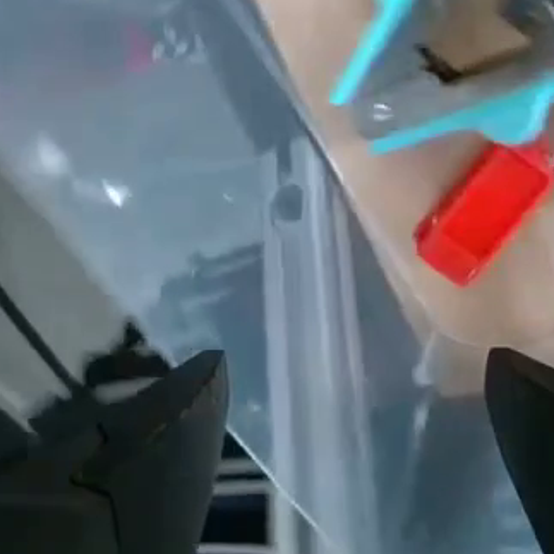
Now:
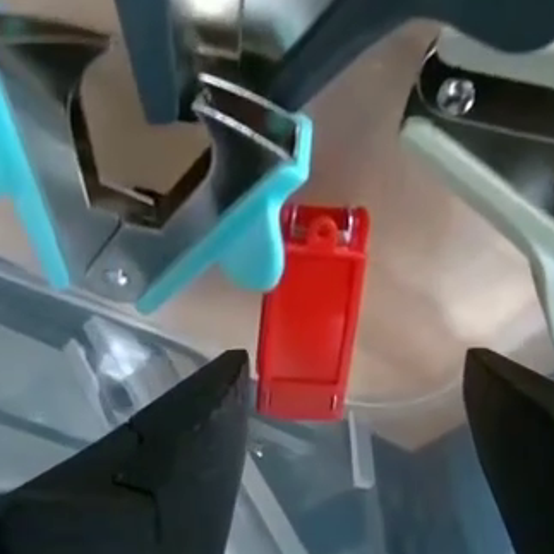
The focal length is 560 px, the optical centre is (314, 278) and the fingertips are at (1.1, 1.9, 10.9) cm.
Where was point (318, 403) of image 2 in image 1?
[459, 267]
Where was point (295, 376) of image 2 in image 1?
[457, 229]
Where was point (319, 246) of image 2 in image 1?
[534, 158]
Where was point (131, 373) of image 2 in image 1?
[313, 190]
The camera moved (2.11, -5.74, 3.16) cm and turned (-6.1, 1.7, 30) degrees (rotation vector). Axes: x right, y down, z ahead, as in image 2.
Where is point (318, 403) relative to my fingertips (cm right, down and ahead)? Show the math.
In image 1: (459, 267)
Lens distortion: small
With the camera's turn undone = (459, 267) rotated by (6.1, -1.7, -30) degrees = (404, 142)
Shift in y = 142 - 403 = -261 px
Pixels from centre = 142 - 278 = -136 px
Depth = (focal length * move down - pixels from centre * move ahead) / shift = (560 * (-5.74) - (-136) * 3.16) / (-261) = (-3214.4 - (-429.76)) / (-261) = -2784.64 / (-261) = 10.7 cm
Right of the camera = (x - centre x) * depth / focal length = (318 - 314) * 10.7 / 560 = 0.1 cm
Down from the camera = (y - centre y) * depth / focal length = (403 - 278) * 10.7 / 560 = 2.4 cm
From the fingertips = (right, down, depth) - fingertips = (0.1, 2.4, 10.7) - (1.1, 1.9, 10.9) = (-1.0, 0.5, -0.2) cm
Between the fingers? yes
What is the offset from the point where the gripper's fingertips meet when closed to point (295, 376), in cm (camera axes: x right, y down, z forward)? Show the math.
In image 1: (457, 229)
Lens distortion: small
With the camera's turn undone = (457, 229) rotated by (6.1, -1.7, -30) degrees = (383, 109)
Shift in y = 109 - 376 = -267 px
Pixels from centre = 109 - 278 = -169 px
Depth = (focal length * move down - pixels from centre * move ahead) / shift = (560 * (-5.74) - (-169) * 3.16) / (-267) = (-3214.4 - (-534.04)) / (-267) = -2680.36 / (-267) = 10.0 cm
Right of the camera = (x - centre x) * depth / focal length = (295 - 314) * 10.0 / 560 = -0.3 cm
Down from the camera = (y - centre y) * depth / focal length = (376 - 278) * 10.0 / 560 = 1.8 cm
From the fingertips = (right, down, depth) - fingertips = (-0.3, 1.8, 10.0) - (1.1, 1.9, 10.9) = (-1.4, -0.1, -0.9) cm
Between the fingers? yes
